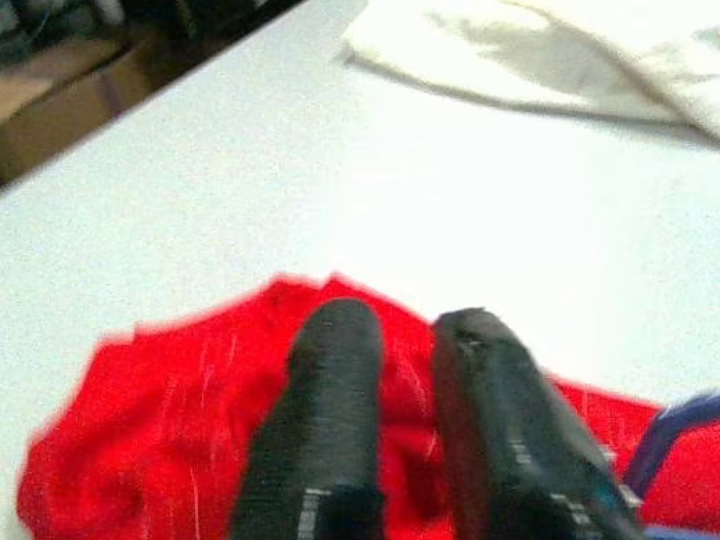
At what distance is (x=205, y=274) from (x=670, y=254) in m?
0.262

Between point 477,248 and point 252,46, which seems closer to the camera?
point 477,248

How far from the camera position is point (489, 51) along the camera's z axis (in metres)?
0.461

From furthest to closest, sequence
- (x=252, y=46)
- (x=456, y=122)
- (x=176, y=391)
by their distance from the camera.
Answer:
1. (x=252, y=46)
2. (x=456, y=122)
3. (x=176, y=391)

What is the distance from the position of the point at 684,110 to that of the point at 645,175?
5.8cm

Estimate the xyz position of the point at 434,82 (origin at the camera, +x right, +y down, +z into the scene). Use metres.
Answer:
(0.062, -0.157, 0.474)

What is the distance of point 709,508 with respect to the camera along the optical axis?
14.7cm

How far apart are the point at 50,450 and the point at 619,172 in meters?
0.339

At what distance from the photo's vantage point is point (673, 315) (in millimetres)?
266

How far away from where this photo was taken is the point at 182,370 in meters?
0.220

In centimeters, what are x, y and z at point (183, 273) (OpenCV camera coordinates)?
(-10.9, 0.3, 34.4)

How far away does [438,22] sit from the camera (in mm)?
500

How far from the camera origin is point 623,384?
0.798 feet

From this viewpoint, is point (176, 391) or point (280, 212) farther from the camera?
point (280, 212)

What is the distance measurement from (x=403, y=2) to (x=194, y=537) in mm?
510

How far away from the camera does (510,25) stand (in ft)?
1.474

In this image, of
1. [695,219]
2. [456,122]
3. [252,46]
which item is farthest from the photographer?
[252,46]

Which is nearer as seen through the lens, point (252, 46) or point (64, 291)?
point (64, 291)

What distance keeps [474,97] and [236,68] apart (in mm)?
266

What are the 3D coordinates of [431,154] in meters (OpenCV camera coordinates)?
(0.051, -0.082, 0.403)

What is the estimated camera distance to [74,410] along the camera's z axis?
0.215 m

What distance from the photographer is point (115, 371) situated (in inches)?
9.16

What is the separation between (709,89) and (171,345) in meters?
0.355
